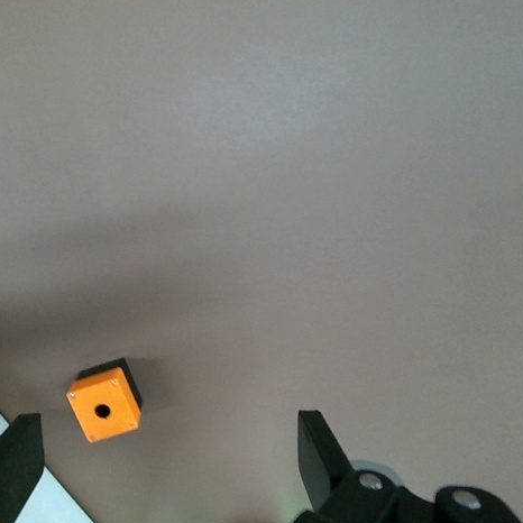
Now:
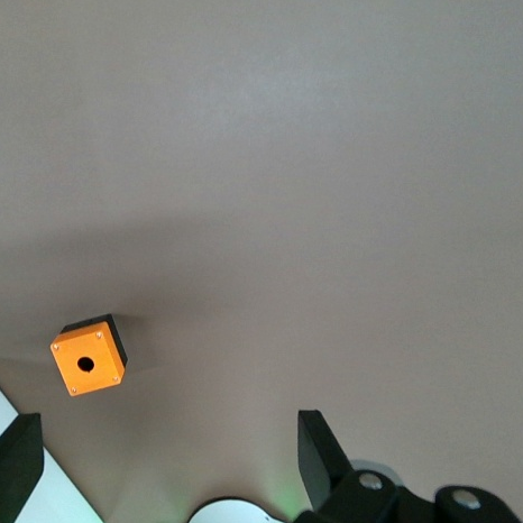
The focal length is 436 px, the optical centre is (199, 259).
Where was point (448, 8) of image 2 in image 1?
[439, 48]
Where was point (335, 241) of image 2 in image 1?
[341, 277]
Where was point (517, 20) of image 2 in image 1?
[507, 56]
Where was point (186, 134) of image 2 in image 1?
[190, 181]
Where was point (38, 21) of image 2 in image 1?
[41, 82]
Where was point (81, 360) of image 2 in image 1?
[98, 408]
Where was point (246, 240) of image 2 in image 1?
[253, 280]
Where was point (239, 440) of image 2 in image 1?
[257, 474]
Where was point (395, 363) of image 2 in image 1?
[407, 391]
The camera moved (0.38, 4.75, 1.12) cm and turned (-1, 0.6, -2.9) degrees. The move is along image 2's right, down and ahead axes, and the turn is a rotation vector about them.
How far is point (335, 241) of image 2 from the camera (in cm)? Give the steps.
Same point in image 1: (341, 277)
Lens distortion: small
Corrected for the turn = (341, 277) rotated by (1, -0.6, 2.9) degrees = (335, 276)
Disparity in y = 276 - 241 = 35 px
Pixels from centre = 276 - 259 = 17 px
Depth = (focal length * move down - pixels from centre * move ahead) / disparity = (436 * 4.75 - 17 * 1.12) / 35 = (2071 - 19.04) / 35 = 2051.96 / 35 = 58.6 cm
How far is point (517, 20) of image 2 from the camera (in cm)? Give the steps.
Same point in image 1: (507, 56)
Lens distortion: small
Corrected for the turn = (507, 56) rotated by (1, -0.6, 2.9) degrees = (513, 64)
Disparity in y = 64 - 20 = 44 px
Pixels from centre = 64 - 259 = -195 px
Depth = (focal length * move down - pixels from centre * move ahead) / disparity = (436 * 4.75 - (-195) * 1.12) / 44 = (2071 - (-218.4)) / 44 = 2289.4 / 44 = 52.0 cm
